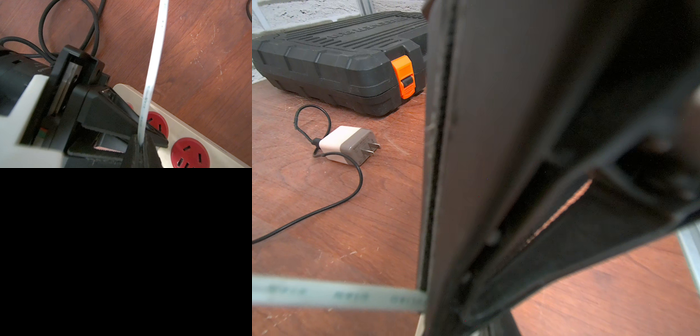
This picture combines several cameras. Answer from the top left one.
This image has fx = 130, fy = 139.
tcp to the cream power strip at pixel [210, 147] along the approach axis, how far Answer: 0.8 in
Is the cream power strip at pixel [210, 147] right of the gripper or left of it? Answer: Right
